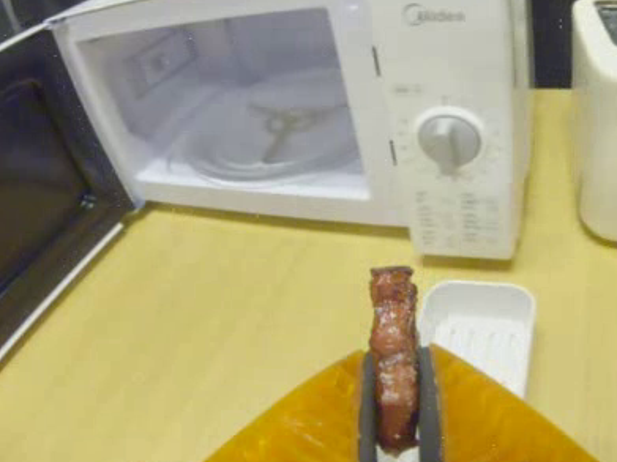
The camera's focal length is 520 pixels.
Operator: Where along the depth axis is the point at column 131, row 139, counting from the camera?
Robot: 51.6 centimetres
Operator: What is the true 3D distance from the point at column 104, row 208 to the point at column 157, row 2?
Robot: 25.7 centimetres
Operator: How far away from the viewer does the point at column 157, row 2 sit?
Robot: 34.0 centimetres
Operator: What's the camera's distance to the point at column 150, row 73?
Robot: 53.1 centimetres
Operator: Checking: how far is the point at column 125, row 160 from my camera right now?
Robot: 51.0 centimetres
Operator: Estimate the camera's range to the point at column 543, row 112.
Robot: 54.0 centimetres
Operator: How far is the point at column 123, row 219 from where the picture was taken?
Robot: 54.9 centimetres
